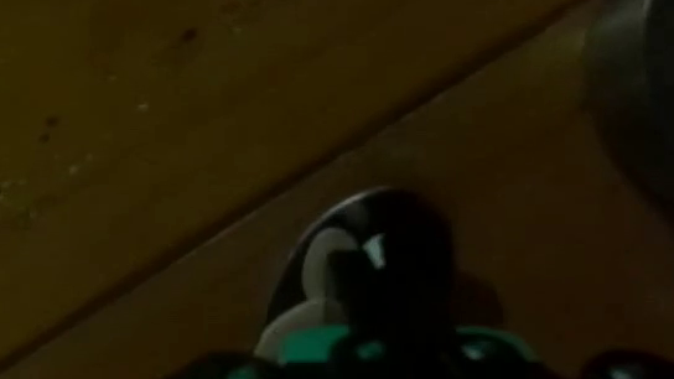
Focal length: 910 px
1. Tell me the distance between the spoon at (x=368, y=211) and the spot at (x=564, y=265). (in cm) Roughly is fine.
4 cm
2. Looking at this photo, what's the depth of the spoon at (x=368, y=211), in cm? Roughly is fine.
19 cm
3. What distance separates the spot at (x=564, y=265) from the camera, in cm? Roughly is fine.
20 cm
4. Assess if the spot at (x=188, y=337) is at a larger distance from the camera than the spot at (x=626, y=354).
yes
